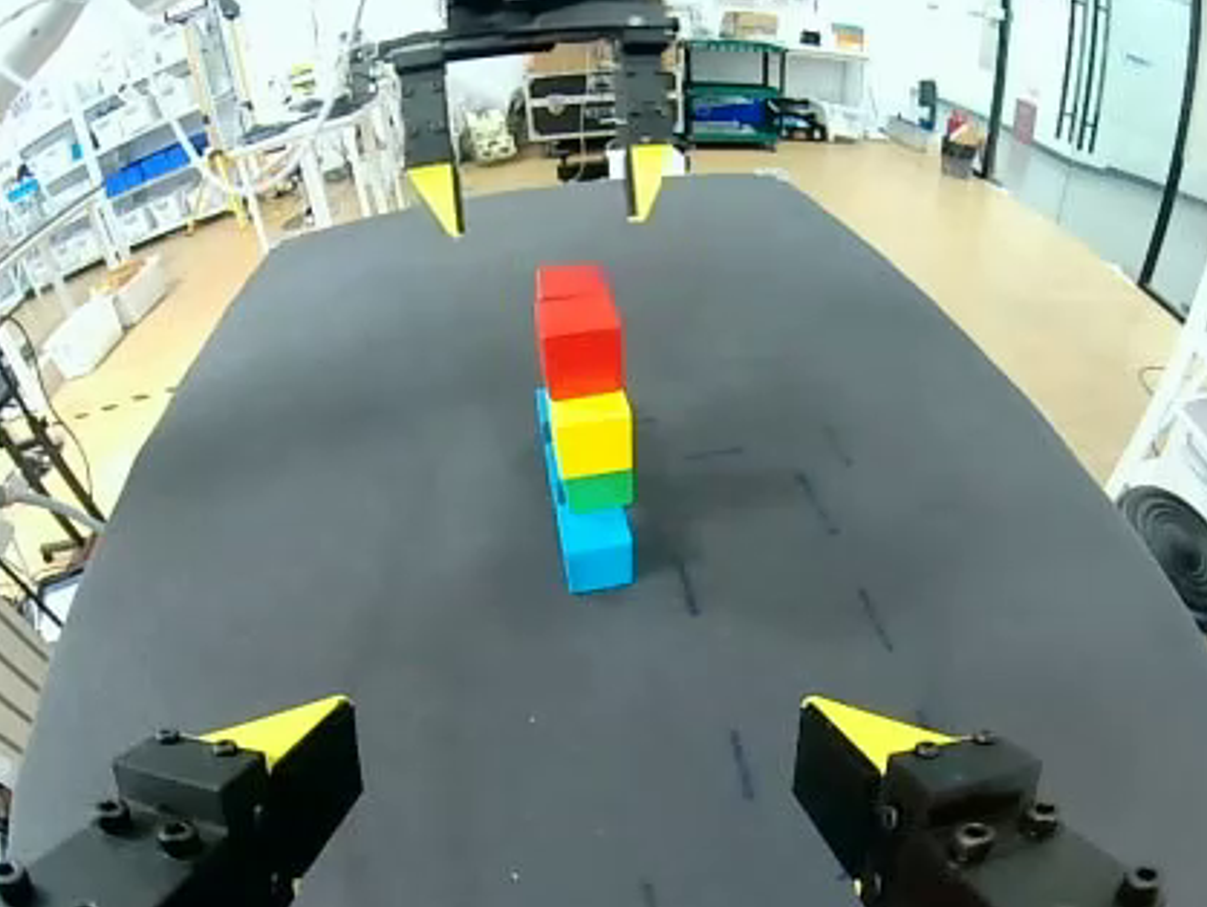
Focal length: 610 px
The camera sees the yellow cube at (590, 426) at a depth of 234 mm.
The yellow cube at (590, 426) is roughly 29 mm across.
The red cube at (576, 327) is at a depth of 221 mm.
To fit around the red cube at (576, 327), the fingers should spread 30 mm.
